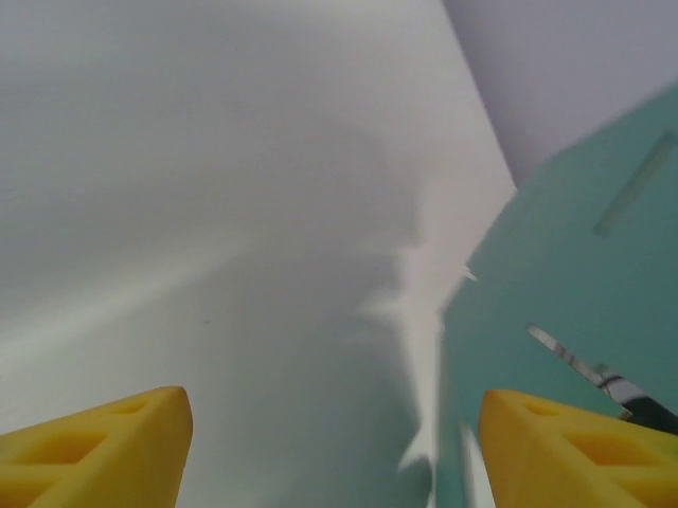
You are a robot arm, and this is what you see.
Measured from the camera, the point at x=502, y=398 is 3.3 inches away.
The point at x=147, y=410 sits 3.0 inches from the camera.
Taking depth into account, the point at x=147, y=410 and the point at x=446, y=293 are 14.0 inches apart.
Relative to the camera, the point at x=568, y=412 sits at a depth of 3.0 inches.
Measured in 3D, the distance from the point at x=49, y=311 to the point at x=502, y=398 is 6.6 inches.
The camera is separated from the point at x=244, y=42 by 11.4 inches.
In this photo, of the point at x=446, y=293 and the point at x=110, y=394, the one closer to the camera is the point at x=110, y=394.
In this image, the depth of the point at x=49, y=311 is roughly 6.4 inches.
